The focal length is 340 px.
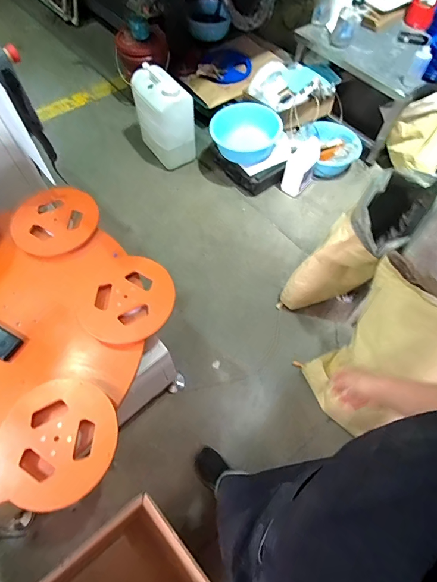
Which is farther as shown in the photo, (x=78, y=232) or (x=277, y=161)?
(x=277, y=161)

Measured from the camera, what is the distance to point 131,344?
90.7 centimetres

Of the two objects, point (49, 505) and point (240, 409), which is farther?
point (240, 409)

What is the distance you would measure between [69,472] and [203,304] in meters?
0.853

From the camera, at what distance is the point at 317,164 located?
1707mm

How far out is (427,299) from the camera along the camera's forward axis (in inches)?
36.35

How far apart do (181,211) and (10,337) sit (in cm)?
100.4

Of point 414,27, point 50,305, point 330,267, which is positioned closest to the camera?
point 50,305

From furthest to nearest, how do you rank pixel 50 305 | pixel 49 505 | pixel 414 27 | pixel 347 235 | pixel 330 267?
pixel 414 27, pixel 330 267, pixel 347 235, pixel 50 305, pixel 49 505

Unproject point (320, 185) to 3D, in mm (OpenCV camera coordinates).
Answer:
(529, -550, 1761)

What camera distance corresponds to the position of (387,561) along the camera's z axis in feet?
0.674

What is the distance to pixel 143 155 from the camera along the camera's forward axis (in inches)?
73.23

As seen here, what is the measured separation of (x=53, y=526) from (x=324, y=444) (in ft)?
3.095

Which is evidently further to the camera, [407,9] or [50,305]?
[407,9]

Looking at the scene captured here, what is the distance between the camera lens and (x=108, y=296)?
0.948m

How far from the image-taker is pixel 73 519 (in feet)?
3.651

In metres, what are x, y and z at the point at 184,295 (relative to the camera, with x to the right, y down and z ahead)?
(-0.150, 0.020, 1.485)

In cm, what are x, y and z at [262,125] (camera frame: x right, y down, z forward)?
(21.6, -80.6, 163.8)

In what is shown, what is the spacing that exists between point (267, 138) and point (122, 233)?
0.842 metres

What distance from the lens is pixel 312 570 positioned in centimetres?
24.4

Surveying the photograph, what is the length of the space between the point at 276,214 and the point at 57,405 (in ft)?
4.216

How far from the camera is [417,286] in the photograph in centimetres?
95.6

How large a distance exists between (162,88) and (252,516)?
5.534 ft
